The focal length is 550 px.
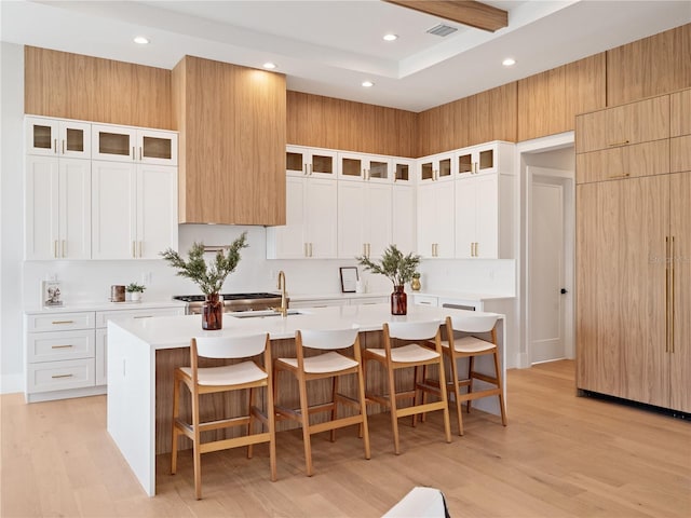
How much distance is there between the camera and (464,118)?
6.85 metres

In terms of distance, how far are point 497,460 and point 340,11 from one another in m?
3.80

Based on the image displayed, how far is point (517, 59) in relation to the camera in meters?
5.48

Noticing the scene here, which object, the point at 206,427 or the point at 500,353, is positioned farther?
the point at 500,353

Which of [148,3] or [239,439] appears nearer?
[239,439]

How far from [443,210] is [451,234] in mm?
337

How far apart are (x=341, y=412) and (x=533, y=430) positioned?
1435mm

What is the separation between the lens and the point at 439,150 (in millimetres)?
7223

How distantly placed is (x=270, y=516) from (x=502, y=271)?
447 cm

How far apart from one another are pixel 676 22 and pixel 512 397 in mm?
3489

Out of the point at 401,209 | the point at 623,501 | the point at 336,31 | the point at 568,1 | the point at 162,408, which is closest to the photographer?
the point at 623,501

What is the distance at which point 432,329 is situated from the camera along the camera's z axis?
381 cm

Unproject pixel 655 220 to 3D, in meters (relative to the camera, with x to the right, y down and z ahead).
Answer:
(2.51, -0.31, 4.42)

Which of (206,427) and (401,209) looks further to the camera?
(401,209)

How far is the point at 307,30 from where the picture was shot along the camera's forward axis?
5.18 metres

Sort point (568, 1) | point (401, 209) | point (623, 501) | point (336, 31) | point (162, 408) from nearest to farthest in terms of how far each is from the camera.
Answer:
1. point (623, 501)
2. point (162, 408)
3. point (568, 1)
4. point (336, 31)
5. point (401, 209)

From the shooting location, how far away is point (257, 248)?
21.0ft

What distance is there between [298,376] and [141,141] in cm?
333

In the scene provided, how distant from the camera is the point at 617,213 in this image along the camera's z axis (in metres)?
4.69

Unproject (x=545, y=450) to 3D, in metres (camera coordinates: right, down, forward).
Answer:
(1.32, 1.27, 3.61)

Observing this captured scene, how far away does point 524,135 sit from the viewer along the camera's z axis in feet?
20.0

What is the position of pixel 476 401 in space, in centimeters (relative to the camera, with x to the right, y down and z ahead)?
(110, 120, 460)

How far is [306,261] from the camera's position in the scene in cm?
679
